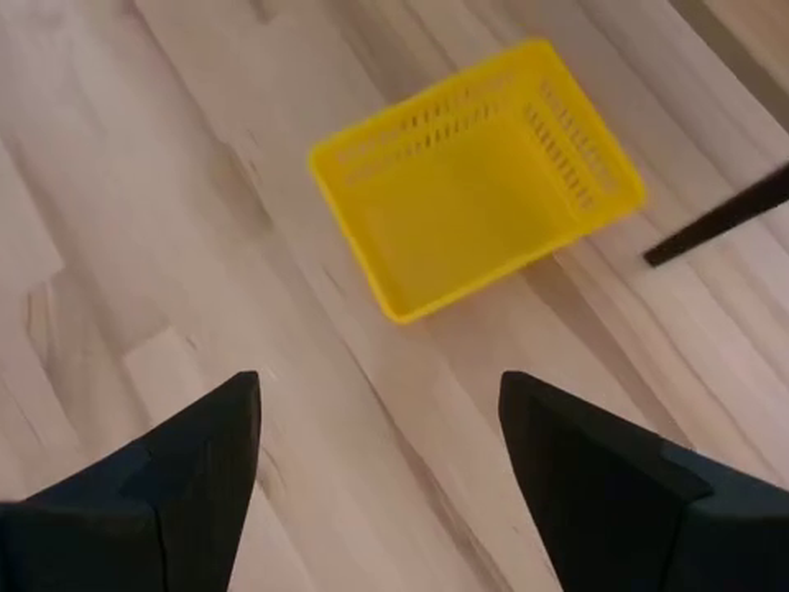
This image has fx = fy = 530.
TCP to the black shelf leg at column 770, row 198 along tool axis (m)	0.13
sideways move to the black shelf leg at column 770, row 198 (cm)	right 17
